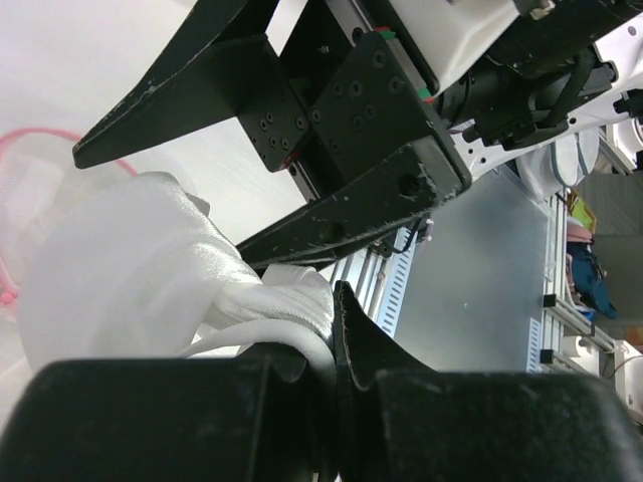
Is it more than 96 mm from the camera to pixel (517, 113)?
Yes
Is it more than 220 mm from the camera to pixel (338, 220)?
No
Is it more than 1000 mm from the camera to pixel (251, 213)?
No
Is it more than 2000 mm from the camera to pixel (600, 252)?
No
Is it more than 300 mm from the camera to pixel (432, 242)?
Yes
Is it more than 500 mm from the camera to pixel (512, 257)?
Yes
